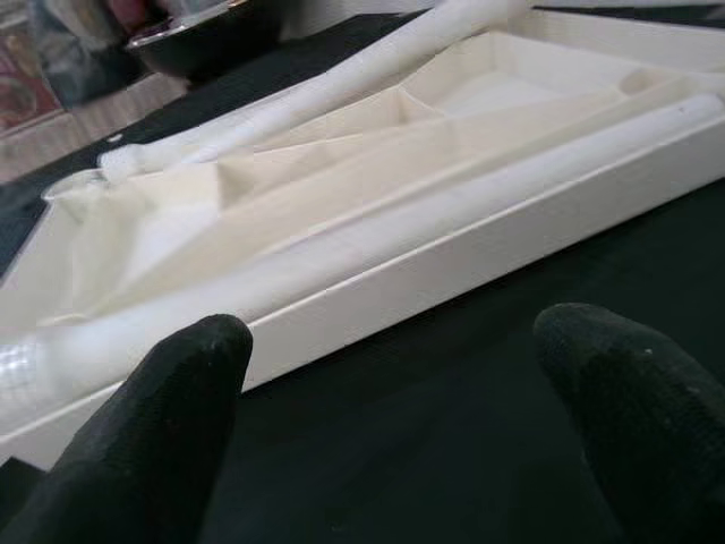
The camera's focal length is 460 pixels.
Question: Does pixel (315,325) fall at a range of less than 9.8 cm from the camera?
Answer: no

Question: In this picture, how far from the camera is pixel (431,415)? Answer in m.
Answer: 0.184

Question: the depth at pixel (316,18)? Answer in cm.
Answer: 87.8

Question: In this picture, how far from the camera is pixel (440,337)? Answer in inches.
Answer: 8.1

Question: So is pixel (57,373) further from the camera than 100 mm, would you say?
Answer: yes

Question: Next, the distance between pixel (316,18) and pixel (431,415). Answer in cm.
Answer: 89.0

